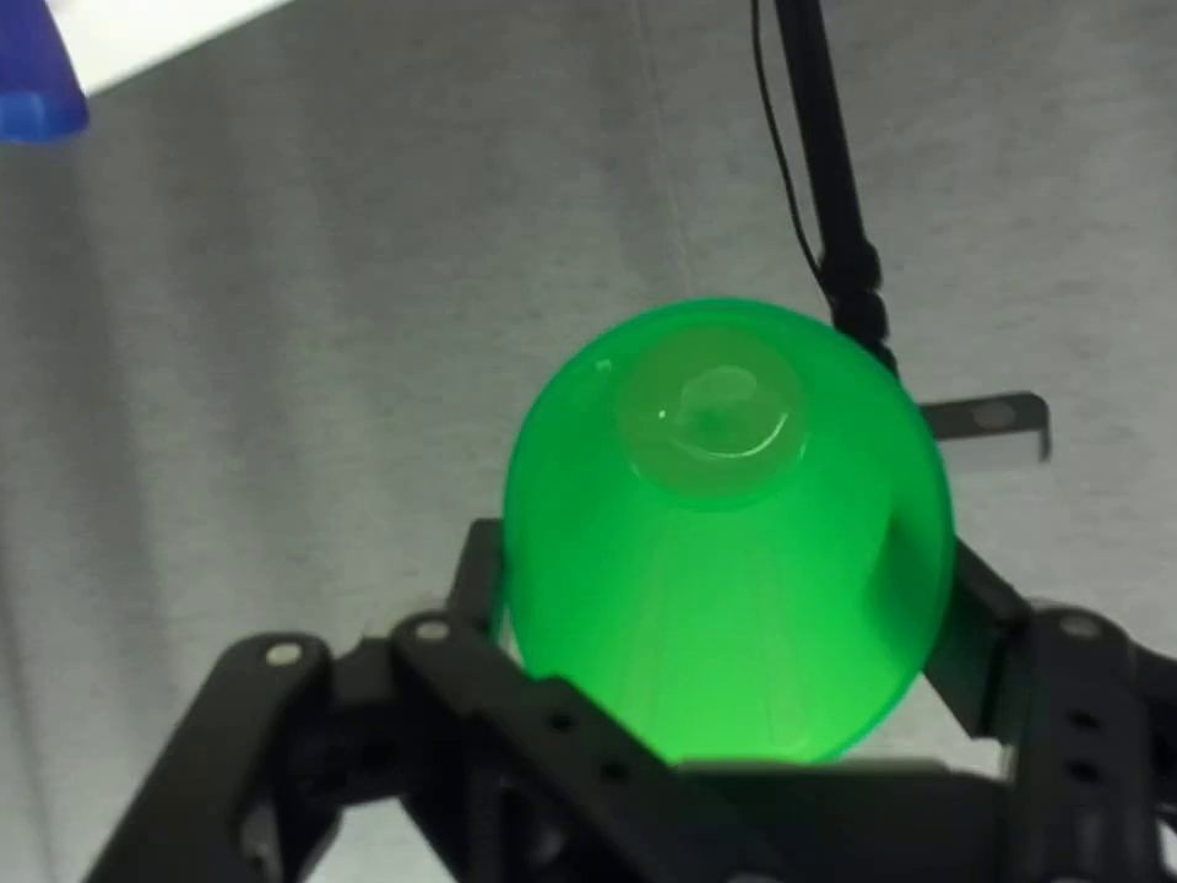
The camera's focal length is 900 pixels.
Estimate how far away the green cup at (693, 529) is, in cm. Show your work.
Real span ~ 7.2 cm
Opposite edges: (504, 529), (953, 529)
Apparent span = 953 - 504 = 449 px
Distance = focal length * real span / apparent span = 900 * 7.2 / 449 = 14.4 cm
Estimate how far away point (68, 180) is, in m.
1.106
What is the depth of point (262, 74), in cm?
101.3
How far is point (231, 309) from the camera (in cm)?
104.7
